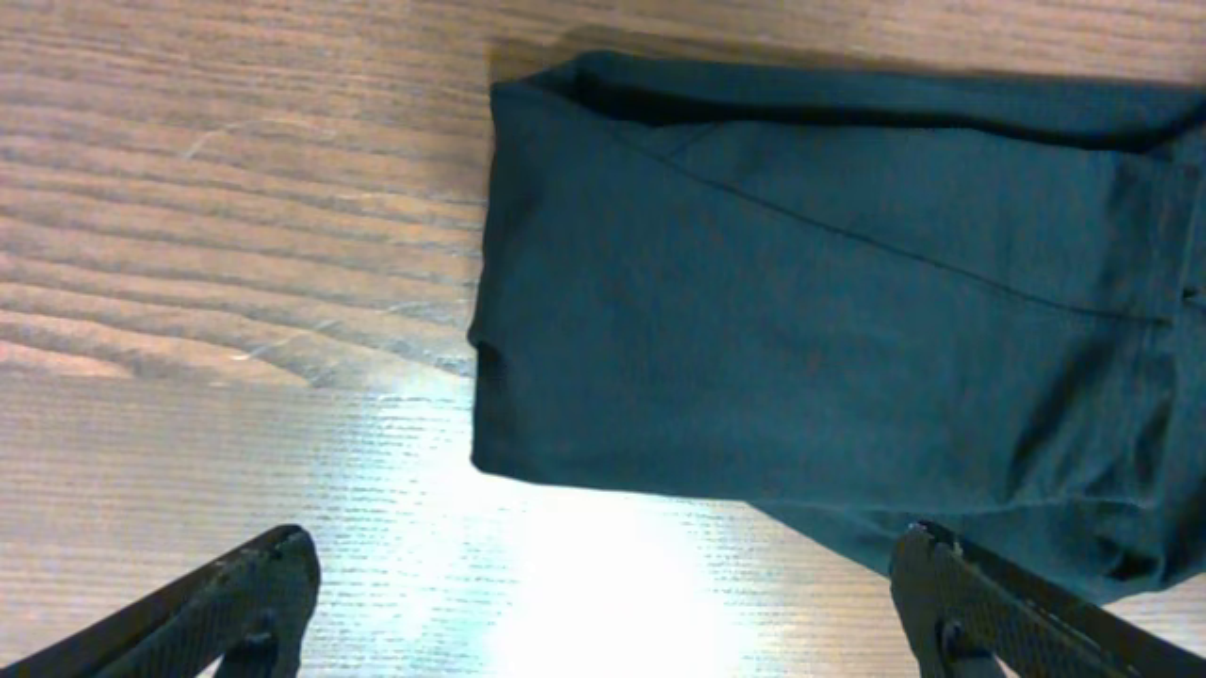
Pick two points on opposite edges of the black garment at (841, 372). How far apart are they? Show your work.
Actual size ≈ 18.6 cm
Edge pixels: (831, 547), (860, 73)
Size in the image = √((860 - 831)² + (547 - 73)²) = 475 px
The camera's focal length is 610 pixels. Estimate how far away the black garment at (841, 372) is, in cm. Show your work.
Depth = focal length · actual size / size in the image = 610 · 18.6 / 475 = 23.9 cm
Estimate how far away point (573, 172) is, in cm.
21.5
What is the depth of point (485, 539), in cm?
24.1
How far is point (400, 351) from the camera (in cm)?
22.5
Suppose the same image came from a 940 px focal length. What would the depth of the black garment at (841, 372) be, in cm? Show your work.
Depth = focal length · actual size / size in the image = 940 · 18.6 / 475 = 36.8 cm
